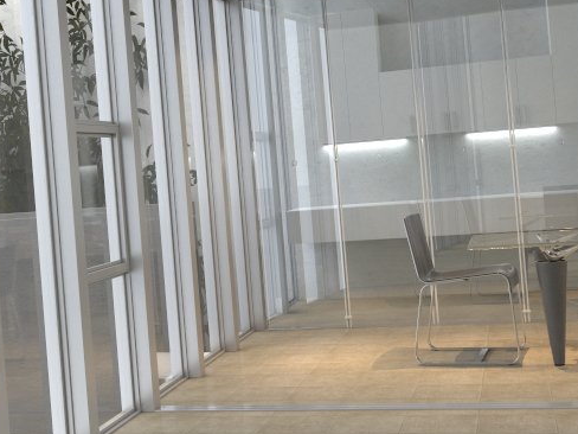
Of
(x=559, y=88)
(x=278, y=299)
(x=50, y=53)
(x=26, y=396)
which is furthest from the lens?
(x=278, y=299)

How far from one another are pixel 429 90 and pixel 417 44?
369 mm

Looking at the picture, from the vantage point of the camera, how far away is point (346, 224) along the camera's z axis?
329 inches

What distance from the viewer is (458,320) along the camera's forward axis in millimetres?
8262

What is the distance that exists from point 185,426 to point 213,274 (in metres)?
2.22

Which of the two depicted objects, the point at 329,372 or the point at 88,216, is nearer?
the point at 88,216

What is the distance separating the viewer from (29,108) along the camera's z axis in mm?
4759

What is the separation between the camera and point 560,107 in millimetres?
8002

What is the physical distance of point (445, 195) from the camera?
8.22m

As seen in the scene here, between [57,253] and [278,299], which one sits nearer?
[57,253]

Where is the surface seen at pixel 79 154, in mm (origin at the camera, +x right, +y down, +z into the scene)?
(-1073, -318, 5321)

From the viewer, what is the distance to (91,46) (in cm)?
557

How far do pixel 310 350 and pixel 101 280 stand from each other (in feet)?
7.85

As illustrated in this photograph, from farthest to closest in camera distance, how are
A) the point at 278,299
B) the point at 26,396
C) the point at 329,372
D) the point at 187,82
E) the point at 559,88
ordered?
the point at 278,299 > the point at 559,88 > the point at 187,82 > the point at 329,372 > the point at 26,396

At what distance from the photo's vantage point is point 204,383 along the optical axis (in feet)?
21.5

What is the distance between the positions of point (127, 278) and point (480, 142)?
134 inches

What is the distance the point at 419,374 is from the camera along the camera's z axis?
647cm

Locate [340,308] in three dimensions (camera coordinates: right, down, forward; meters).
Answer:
(0.40, 0.72, 8.40)

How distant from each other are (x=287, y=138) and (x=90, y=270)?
3.35 metres

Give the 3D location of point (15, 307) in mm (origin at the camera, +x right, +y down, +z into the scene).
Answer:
(-1192, 398, 4524)

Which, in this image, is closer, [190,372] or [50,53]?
[50,53]

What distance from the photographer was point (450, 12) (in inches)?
319

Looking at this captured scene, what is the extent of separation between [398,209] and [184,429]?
11.1 feet
